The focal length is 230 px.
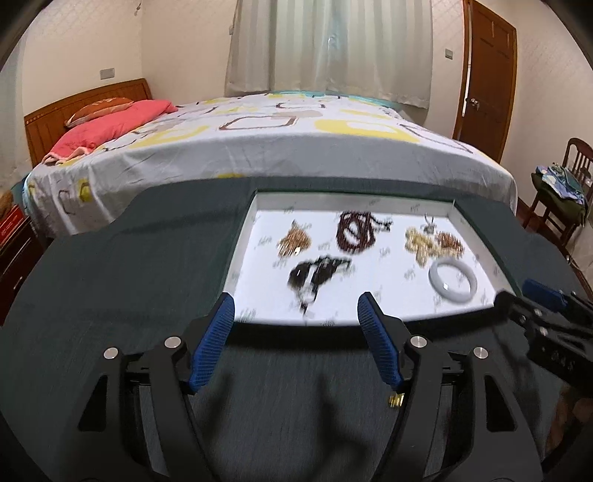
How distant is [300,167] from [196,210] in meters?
0.237

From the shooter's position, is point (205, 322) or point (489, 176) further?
point (489, 176)

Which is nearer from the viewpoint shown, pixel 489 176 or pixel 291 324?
pixel 291 324

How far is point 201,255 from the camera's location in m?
0.264

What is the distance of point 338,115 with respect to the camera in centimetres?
69.4

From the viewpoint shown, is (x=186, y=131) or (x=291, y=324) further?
(x=186, y=131)

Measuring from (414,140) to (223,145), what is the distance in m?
0.449

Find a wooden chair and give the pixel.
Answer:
[557,206]

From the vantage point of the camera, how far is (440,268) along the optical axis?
0.243 meters

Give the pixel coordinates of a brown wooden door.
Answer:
(489, 77)

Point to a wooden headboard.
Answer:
(55,111)

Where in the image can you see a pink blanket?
(111, 128)

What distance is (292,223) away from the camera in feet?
1.023

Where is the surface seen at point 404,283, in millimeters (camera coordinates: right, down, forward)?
(119, 49, 229)

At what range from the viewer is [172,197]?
0.404m

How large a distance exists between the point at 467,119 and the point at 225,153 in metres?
2.239

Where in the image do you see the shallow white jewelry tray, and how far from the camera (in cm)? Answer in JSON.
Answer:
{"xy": [389, 265], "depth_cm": 25.1}

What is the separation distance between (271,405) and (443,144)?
680 millimetres

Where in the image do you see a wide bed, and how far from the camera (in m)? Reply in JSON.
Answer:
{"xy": [281, 148], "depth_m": 0.464}

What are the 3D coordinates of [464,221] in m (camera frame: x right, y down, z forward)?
(0.263, -0.028, 0.287)

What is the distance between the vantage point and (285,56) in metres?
1.297

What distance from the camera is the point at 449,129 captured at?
63.98 inches

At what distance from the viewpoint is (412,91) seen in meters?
1.401
